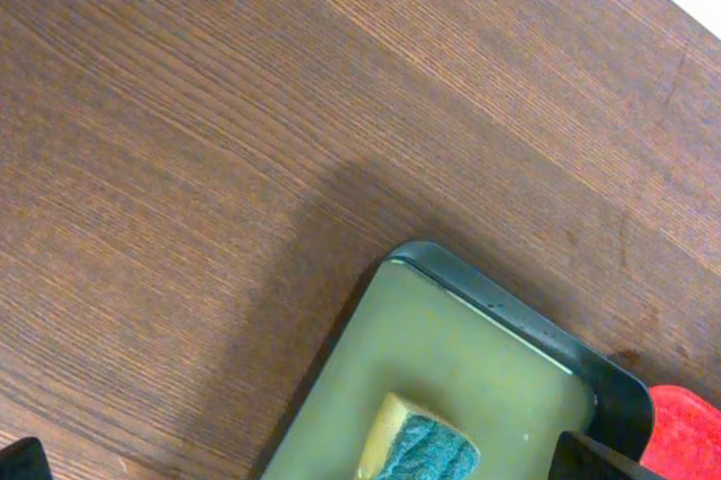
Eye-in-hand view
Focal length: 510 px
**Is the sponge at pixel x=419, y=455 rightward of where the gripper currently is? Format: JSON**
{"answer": true}

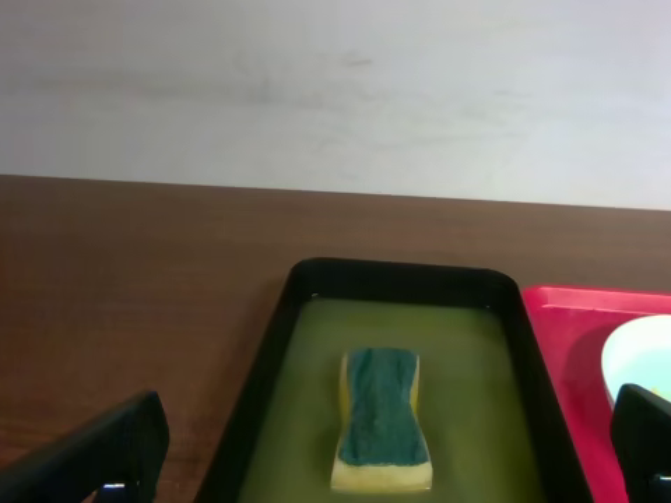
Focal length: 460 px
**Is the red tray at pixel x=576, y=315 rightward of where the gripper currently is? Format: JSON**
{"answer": true}

